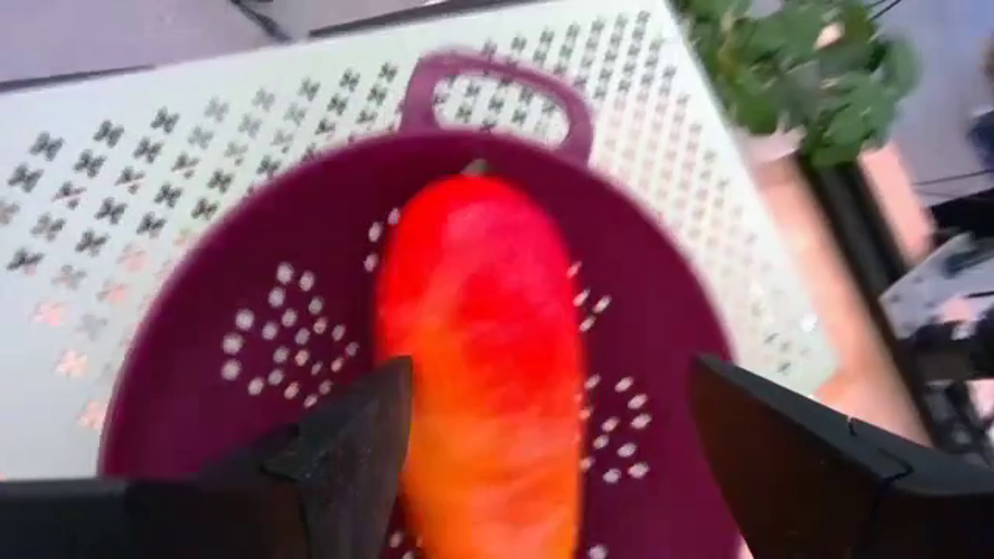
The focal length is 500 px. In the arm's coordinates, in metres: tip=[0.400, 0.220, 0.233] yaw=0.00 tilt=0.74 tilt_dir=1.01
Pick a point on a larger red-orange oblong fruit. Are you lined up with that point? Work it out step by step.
Larger red-orange oblong fruit: at (479, 350)
Where the gripper would land, going straight down: (520, 376)
Error right in the picture ~ -0.011 m
Error up in the picture ~ 0.006 m
Picture right, in the arm's axes = (cos(yaw), sin(yaw)) = (cos(0.00), sin(0.00)) = (1.000, 0.000)
Picture up, in the arm's axes = (-sin(yaw), cos(yaw)) = (0.000, 1.000)
Move = error right * picture right + error up * picture up = -0.011 * (1.000, 0.000) + 0.006 * (0.000, 1.000) = (-0.011, 0.006) m
Target = tip + move = (0.400, 0.220) + (-0.011, 0.006) = (0.389, 0.226) m
Length of the move = sqrt((-0.011)**2 + 0.006**2) = 0.013 m
Lined up (within 0.02 m)? 0.013 < 0.02, so yes
